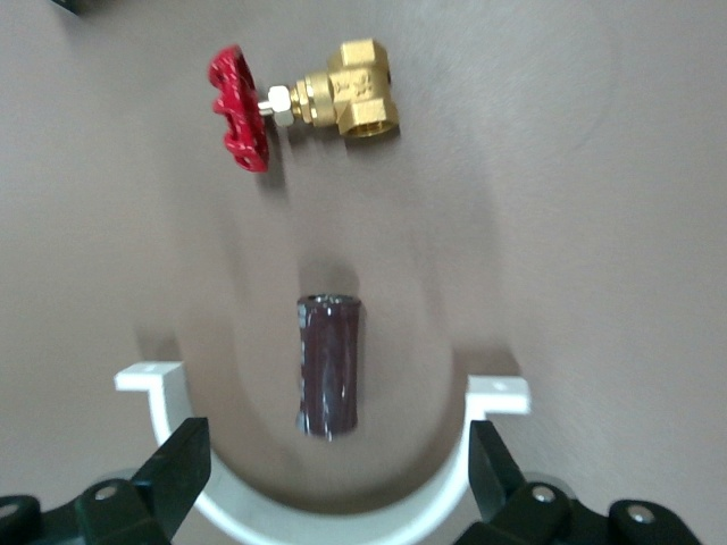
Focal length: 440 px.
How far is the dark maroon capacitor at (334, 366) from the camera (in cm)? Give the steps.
Real size ≈ 2.6 cm
Endpoints: (302, 366), (357, 367)
Apparent size = √((357 - 302)² + (367 - 366)²) = 55 px
Distance from the camera = focal length · real size / apparent size = 440 · 2.6 / 55 = 20.8 cm
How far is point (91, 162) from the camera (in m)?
0.237
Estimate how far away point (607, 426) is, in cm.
20.1
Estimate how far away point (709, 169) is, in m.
0.181
